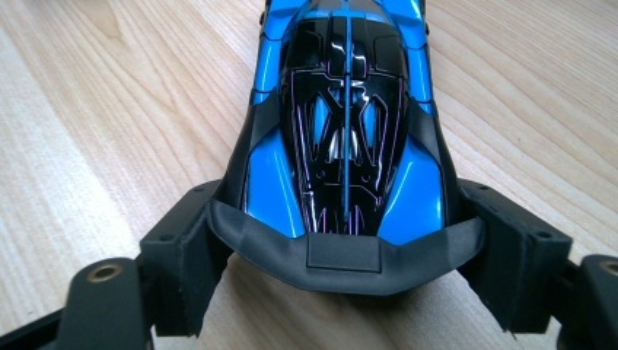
Prompt: Depth reading at the spot at (305, 171), in millimeters?
Response: Roughly 80 millimetres.

Prompt: Where along the depth axis is the spot at (347, 261), counting from the camera, in millimeters?
Response: Around 66 millimetres.

Prompt: From this vantage point, how far off is the spot at (260, 130), in millimeters?
Response: It's 84 millimetres away.

